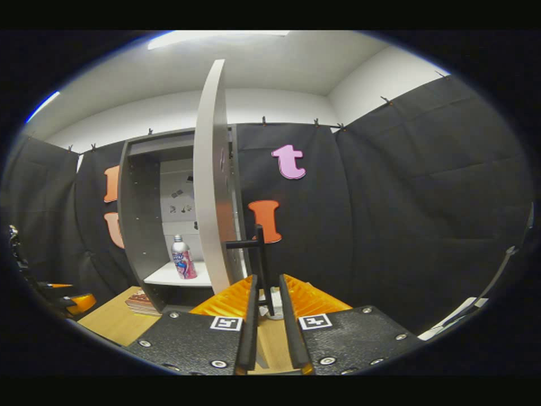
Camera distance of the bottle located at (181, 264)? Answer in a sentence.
The bottle located at (181, 264) appears at a camera distance of 48 centimeters.
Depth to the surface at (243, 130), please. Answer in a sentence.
The camera sees the surface at (243, 130) at a depth of 92 centimeters.
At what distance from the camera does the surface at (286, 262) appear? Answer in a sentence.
Relative to the camera, the surface at (286, 262) sits at a depth of 90 centimeters.
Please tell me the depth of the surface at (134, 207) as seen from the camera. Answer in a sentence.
Relative to the camera, the surface at (134, 207) sits at a depth of 48 centimeters.
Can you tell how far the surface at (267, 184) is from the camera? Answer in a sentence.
The depth at the surface at (267, 184) is 91 centimeters.
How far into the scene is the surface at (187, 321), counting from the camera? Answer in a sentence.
Seen from the camera, the surface at (187, 321) lies at a depth of 6 centimeters.
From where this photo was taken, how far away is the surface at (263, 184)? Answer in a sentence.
Relative to the camera, the surface at (263, 184) sits at a depth of 91 centimeters.
